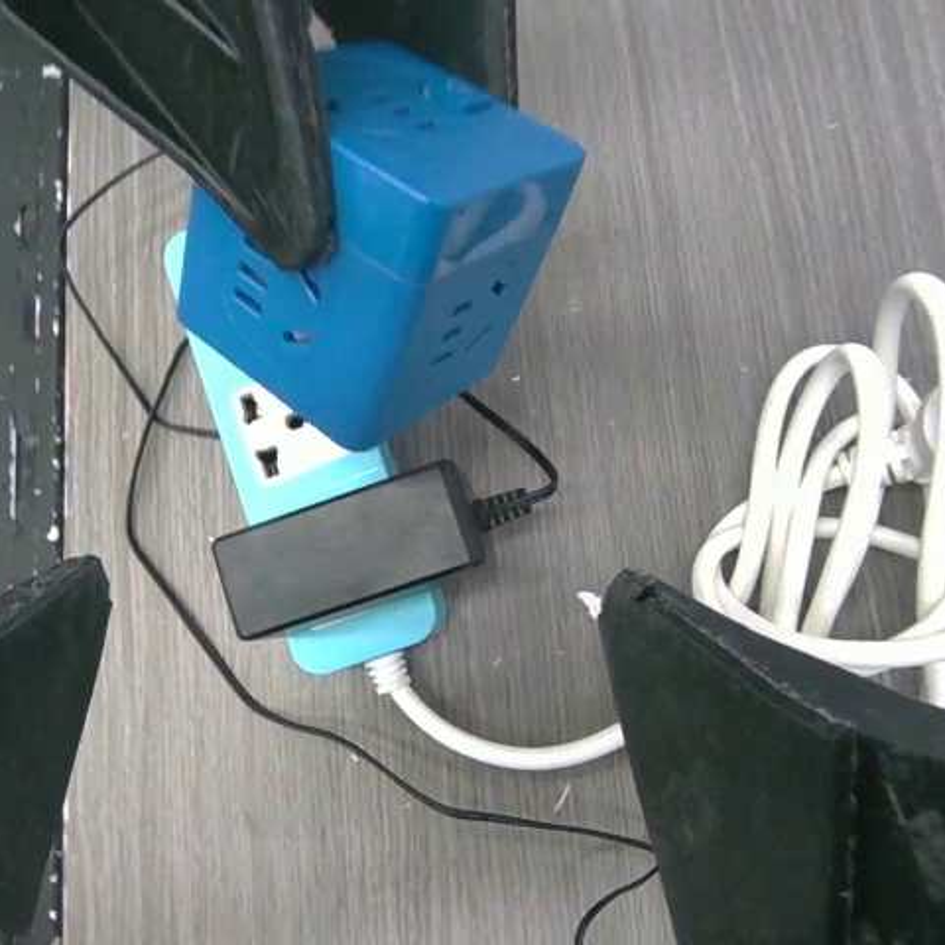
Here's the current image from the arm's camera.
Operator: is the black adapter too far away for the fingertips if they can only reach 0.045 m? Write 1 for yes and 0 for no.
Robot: 1
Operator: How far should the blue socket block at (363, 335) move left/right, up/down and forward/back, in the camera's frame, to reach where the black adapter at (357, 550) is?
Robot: Left by 0.002 m, down by 0.046 m, forward by 0.064 m
